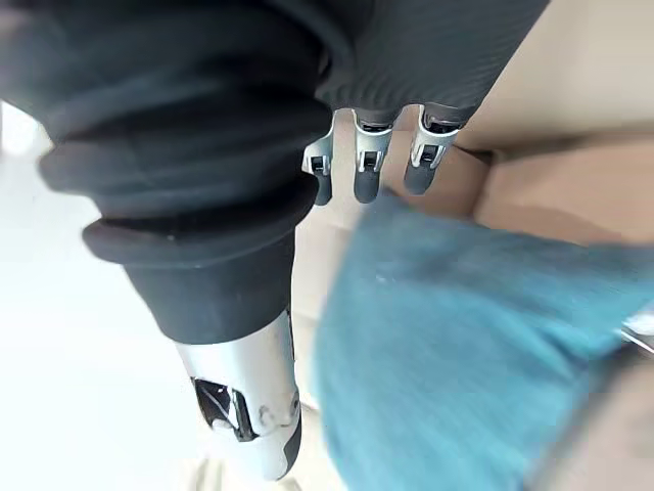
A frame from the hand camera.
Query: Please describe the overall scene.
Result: A robot hand with a black covering and silver and black fingers reaches in from the top of the view. Below it is a blurry piece of blue fabric, with brown and beige surfaces around it. The left side is very bright and nearly white.
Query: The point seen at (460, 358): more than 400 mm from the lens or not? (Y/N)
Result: N
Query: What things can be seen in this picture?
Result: A black-covered robot hand with silver and black fingers, a blue cloth, and brown and beige surfaces that look like cardboard.
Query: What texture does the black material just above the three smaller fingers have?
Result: Fine ribbed lines
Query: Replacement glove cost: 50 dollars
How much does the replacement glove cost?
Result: 50 dollars
